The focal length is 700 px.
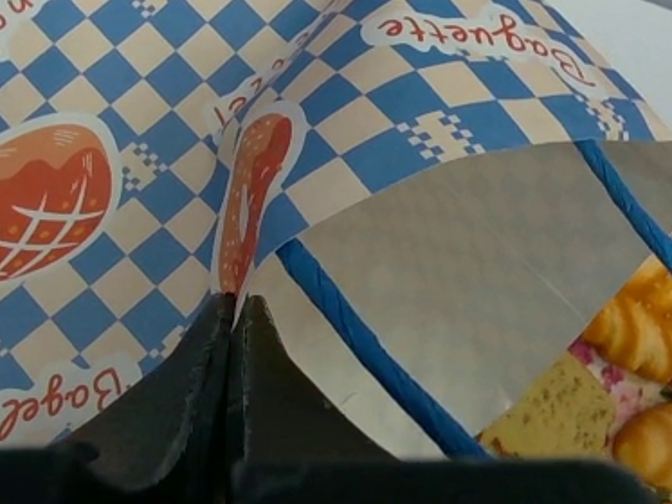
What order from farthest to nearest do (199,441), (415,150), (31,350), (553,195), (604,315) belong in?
(604,315)
(553,195)
(31,350)
(415,150)
(199,441)

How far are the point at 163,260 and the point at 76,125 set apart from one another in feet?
0.144

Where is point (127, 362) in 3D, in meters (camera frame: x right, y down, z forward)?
(-0.050, 0.026, 0.168)

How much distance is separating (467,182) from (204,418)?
5.43 inches

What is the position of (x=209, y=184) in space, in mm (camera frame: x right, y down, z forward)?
(-32, -17, 178)

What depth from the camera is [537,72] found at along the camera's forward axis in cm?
14.4

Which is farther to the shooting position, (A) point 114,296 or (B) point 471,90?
(A) point 114,296

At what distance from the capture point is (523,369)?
0.690 ft

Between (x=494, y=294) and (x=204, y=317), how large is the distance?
108 mm

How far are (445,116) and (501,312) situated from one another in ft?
0.323

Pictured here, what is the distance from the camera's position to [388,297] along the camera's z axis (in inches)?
8.00

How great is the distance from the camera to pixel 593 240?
0.681 feet

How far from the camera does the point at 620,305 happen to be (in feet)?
1.666

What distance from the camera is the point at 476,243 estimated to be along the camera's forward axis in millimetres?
211

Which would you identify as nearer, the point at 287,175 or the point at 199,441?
the point at 199,441

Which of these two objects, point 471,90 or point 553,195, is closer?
point 471,90

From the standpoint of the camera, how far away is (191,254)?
17.3cm

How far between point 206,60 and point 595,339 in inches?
16.01

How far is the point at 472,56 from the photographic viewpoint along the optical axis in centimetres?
14.1

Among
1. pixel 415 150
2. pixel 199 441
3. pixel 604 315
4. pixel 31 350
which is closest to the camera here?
pixel 199 441

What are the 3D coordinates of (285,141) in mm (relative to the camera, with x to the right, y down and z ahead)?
(-10, -22, 137)

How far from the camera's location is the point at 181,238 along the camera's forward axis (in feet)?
0.573
